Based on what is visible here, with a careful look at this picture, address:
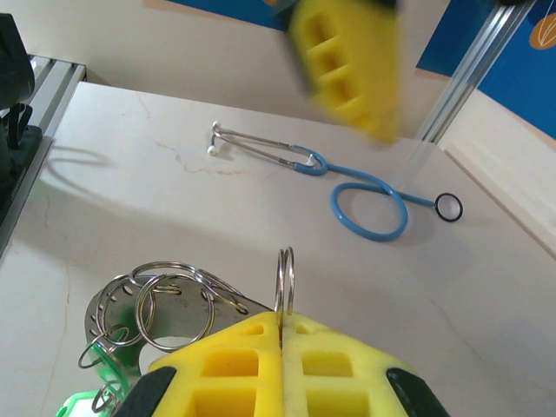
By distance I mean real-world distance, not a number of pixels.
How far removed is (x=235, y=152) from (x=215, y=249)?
0.620ft

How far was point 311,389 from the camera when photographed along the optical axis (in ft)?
0.190

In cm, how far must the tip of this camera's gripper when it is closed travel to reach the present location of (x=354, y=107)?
8.5

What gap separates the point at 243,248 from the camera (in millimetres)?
351

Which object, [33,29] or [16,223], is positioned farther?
[33,29]

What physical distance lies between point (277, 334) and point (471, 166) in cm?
76.6

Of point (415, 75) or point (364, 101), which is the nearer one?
point (364, 101)

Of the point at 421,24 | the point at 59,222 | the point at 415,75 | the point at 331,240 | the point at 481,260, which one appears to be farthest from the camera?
the point at 415,75

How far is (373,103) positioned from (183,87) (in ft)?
1.766

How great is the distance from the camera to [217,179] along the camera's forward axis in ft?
1.394

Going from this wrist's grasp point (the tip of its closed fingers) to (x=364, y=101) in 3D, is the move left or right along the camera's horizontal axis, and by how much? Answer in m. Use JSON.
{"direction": "right", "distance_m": 0.031}

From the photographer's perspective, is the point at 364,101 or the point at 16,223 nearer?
the point at 364,101

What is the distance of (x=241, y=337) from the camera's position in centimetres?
7.6

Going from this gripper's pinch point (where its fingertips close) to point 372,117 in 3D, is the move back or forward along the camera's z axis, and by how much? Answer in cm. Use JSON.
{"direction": "forward", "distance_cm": 3.5}

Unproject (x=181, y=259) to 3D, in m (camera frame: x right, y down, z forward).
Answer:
(-0.089, 0.047, 0.317)

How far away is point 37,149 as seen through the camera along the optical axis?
0.370 meters

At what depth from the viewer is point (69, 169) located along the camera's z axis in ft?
1.187

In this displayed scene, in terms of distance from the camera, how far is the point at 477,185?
665mm

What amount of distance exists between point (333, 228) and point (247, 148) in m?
0.174

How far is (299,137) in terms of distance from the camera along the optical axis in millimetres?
581

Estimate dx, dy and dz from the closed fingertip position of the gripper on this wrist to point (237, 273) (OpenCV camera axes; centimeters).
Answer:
(-3.8, 2.8, 23.0)

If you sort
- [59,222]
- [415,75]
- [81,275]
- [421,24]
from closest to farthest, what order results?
[81,275], [59,222], [421,24], [415,75]

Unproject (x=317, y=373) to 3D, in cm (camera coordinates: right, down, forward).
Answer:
(0.9, 3.5, 7.3)

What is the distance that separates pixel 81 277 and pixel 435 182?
0.568 metres

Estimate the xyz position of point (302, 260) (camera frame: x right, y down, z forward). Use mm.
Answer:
(28, 55, 364)

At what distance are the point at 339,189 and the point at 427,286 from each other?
0.561 ft

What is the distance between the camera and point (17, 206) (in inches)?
12.09
